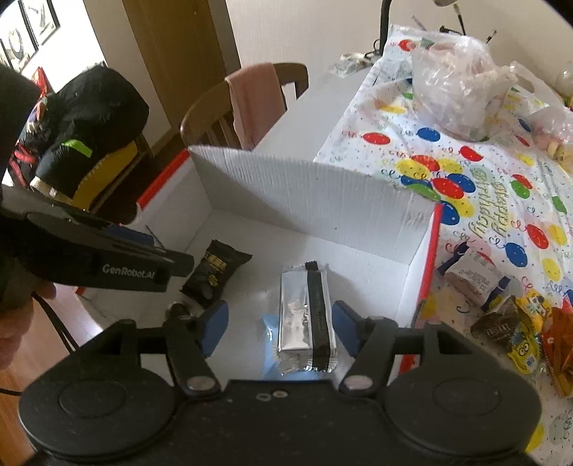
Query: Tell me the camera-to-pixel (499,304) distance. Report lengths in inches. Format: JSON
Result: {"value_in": 8.3}
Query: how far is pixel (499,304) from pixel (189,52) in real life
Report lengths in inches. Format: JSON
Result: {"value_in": 100.3}
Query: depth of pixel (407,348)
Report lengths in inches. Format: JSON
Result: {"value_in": 3.2}
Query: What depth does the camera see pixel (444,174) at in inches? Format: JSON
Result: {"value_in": 14.0}
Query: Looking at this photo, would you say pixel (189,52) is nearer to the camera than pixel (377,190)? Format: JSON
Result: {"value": false}
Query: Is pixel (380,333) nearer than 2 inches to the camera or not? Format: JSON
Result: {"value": false}
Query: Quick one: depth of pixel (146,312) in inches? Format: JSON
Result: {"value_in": 11.6}
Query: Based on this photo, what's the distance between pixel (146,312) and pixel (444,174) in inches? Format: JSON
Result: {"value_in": 18.6}
